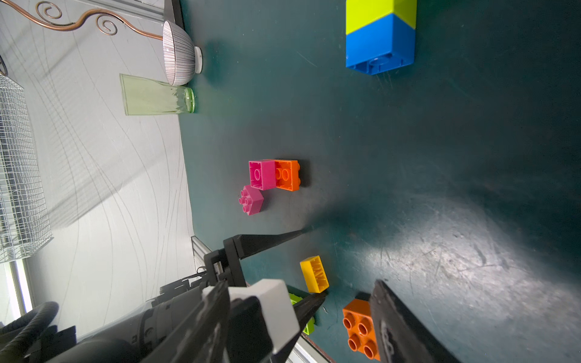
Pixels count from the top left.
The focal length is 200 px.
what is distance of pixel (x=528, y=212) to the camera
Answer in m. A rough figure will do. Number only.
0.10
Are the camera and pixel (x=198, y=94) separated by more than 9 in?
yes
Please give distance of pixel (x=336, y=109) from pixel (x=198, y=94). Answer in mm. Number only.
438
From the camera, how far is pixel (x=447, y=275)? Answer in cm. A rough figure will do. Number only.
14
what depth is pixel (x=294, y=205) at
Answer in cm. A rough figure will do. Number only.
25
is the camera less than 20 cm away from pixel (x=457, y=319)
yes
